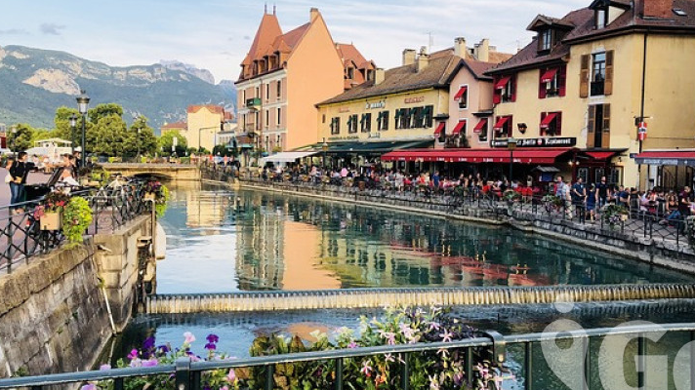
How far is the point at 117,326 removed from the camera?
14.1 metres

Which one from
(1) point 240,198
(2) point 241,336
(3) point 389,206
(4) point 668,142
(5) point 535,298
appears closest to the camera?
(2) point 241,336

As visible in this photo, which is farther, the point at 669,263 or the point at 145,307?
the point at 669,263

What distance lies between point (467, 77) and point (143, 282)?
37242 millimetres

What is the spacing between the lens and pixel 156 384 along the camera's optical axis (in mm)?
3845

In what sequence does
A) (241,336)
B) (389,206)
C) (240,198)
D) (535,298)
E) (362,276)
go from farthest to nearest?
(240,198) > (389,206) > (362,276) > (535,298) > (241,336)

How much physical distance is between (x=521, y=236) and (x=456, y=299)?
1479 cm

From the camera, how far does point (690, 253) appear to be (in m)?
21.2

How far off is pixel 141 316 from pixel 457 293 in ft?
25.3

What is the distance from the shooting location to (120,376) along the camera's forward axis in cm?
304

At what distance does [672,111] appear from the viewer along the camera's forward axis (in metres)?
35.5

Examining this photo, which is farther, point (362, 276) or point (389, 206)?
point (389, 206)

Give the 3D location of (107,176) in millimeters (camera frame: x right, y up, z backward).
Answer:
(-8923, 672, -25780)

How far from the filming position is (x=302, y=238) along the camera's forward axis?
3070 cm

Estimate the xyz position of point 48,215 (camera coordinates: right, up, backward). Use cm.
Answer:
(-472, -33, -1092)

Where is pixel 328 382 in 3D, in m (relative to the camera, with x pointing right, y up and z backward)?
(-0.11, -1.10, -4.01)

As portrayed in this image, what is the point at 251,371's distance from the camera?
4.15 metres

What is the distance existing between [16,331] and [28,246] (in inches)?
157

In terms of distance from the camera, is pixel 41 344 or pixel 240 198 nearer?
pixel 41 344

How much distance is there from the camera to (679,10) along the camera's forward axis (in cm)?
3667

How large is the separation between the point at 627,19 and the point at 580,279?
65.4ft

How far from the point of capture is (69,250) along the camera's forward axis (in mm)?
11561

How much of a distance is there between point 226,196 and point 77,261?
43792mm
